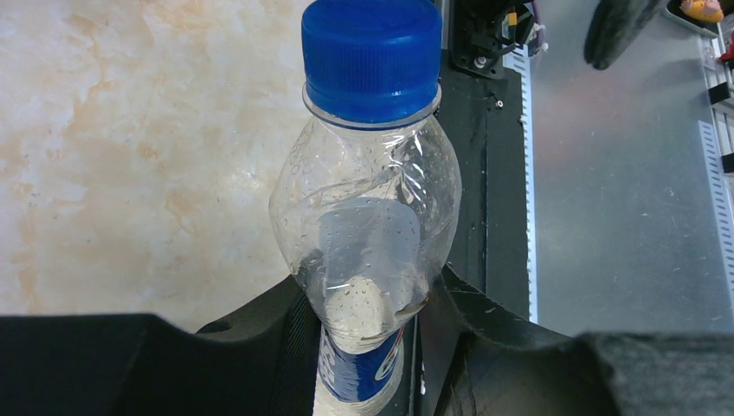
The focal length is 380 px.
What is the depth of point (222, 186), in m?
0.298
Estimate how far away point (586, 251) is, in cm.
42.7
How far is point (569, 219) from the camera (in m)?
0.430
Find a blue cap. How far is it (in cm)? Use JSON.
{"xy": [370, 38], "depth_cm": 6.8}
